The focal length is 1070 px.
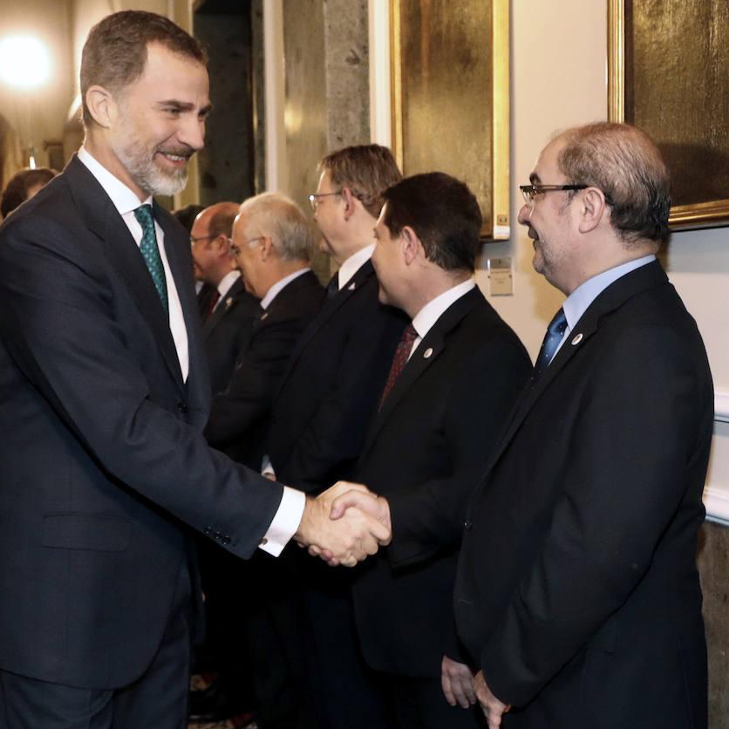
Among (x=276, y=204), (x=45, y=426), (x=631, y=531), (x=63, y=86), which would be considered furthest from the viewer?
(x=63, y=86)

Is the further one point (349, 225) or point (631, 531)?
point (349, 225)

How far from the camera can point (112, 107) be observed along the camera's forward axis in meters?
2.53

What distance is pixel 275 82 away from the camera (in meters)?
6.58

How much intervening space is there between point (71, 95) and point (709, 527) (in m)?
11.3

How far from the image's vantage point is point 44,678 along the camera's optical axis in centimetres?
222

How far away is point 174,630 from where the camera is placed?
2.50 meters

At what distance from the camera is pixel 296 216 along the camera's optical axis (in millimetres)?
4420

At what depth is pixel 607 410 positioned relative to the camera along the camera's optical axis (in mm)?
1942

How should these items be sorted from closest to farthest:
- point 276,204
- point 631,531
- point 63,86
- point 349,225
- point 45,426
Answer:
1. point 631,531
2. point 45,426
3. point 349,225
4. point 276,204
5. point 63,86

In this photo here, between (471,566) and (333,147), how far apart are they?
3.16m

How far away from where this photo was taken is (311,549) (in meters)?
2.72

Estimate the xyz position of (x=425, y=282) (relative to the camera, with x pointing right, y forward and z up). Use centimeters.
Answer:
(16, 289, 22)

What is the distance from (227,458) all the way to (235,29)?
6.50 meters

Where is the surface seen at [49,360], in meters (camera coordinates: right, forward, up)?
(-0.66, 2.23, 0.01)

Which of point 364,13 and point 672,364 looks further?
point 364,13

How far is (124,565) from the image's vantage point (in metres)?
2.30

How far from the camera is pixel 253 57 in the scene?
684 cm

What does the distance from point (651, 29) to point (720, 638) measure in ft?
4.99

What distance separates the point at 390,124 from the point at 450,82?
0.72m

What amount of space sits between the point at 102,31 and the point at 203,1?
577cm

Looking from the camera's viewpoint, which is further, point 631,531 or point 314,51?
point 314,51

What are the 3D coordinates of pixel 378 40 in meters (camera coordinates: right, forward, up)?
(0.07, 4.83, 1.47)
